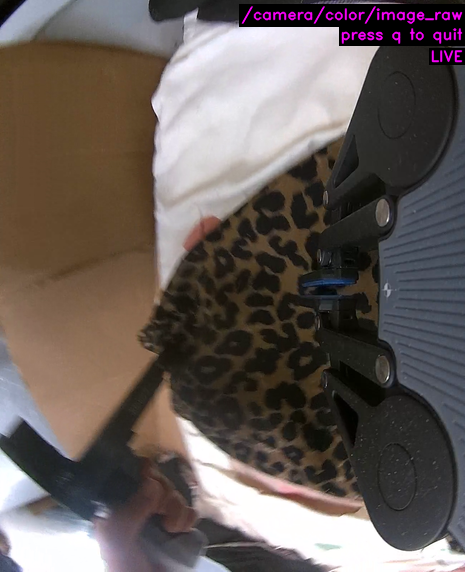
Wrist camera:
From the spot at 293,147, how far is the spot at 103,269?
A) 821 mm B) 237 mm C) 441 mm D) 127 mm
B)
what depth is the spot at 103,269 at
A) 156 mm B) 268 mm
B)
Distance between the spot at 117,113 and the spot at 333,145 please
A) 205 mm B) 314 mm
A)
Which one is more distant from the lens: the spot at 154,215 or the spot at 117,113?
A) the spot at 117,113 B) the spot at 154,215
B)
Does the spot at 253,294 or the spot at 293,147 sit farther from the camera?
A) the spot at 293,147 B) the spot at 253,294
B)
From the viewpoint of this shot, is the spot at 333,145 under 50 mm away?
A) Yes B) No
B)
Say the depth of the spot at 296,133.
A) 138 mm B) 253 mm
A)
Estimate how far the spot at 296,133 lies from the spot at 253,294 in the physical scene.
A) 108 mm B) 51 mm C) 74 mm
A)
